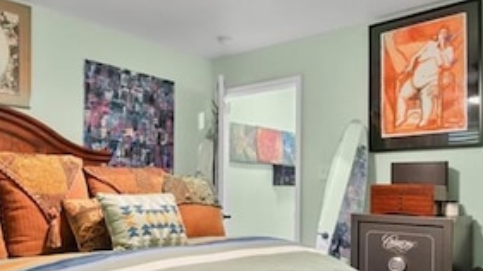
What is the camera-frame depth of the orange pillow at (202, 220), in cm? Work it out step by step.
Opposite edges: (182, 220), (223, 220)
Real size parallel to the image plane ≈ 22.8 cm
Apparent size = 223 − 182 = 41 px
Focal length ≈ 460 px
Depth = focal length × real size ÷ apparent size = 460 × 22.8 ÷ 41 = 255.8 cm
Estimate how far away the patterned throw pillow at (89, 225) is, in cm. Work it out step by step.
Opposite edges: (79, 198), (93, 251)
Real size parallel to the image plane ≈ 24.4 cm
Apparent size = √((93 − 79)² + (251 − 198)²) = 55 px
Depth = focal length × real size ÷ apparent size = 460 × 24.4 ÷ 55 = 204.1 cm
